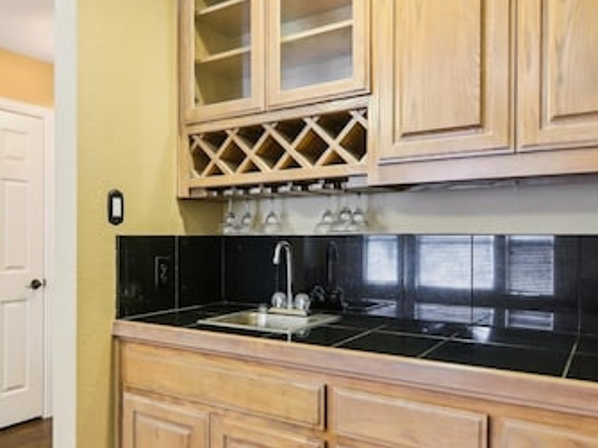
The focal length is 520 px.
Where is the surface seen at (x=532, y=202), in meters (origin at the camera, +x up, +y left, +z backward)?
(0.07, -0.76, -1.81)

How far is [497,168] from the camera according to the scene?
1.56 m

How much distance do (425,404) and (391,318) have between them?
697 mm

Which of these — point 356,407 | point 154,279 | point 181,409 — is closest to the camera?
point 356,407

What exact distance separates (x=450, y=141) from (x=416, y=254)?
507 mm

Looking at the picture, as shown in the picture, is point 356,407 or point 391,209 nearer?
point 356,407

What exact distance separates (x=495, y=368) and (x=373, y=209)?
94cm

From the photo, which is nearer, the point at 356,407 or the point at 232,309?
the point at 356,407

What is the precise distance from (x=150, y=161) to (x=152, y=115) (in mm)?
186

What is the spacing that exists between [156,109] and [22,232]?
1.77 metres

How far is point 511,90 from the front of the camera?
5.00ft

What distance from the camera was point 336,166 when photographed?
1.80 metres

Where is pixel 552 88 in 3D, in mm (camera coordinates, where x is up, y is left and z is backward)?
(353, -656, -1467)

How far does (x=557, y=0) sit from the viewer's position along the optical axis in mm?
1459

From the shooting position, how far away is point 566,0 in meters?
1.45

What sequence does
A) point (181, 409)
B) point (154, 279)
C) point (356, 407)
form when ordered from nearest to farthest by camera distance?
point (356, 407)
point (181, 409)
point (154, 279)

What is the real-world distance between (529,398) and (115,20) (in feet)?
5.77

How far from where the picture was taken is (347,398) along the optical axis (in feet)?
4.51

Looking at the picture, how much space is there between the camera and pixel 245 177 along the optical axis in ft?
6.42

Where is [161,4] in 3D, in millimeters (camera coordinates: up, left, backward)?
(882, 563, -2069)

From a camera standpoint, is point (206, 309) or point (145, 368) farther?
point (206, 309)

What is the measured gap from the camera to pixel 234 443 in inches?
60.4

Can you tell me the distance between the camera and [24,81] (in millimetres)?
3287
